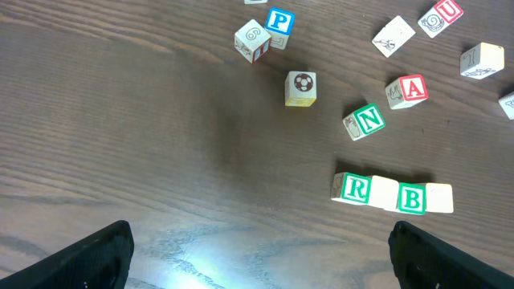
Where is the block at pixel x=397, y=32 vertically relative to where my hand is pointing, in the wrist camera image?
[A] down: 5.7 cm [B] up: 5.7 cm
B
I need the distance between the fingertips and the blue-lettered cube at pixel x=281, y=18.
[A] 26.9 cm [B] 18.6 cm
A
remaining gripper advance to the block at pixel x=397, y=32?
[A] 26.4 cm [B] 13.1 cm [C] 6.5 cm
A
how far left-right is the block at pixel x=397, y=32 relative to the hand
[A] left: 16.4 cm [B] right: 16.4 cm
B
